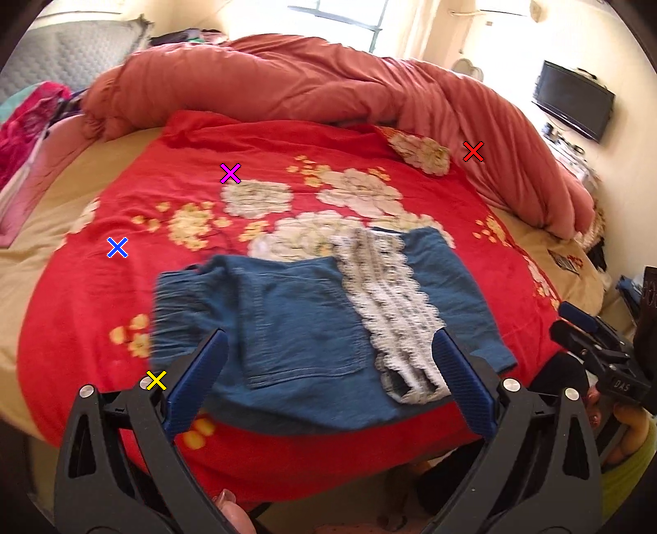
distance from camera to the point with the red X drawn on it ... 58 cm
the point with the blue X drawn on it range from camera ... 23 cm
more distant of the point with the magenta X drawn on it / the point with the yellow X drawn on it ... The point with the magenta X drawn on it
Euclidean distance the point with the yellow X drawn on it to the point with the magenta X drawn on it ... 41 cm
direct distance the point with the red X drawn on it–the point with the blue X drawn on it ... 81 cm
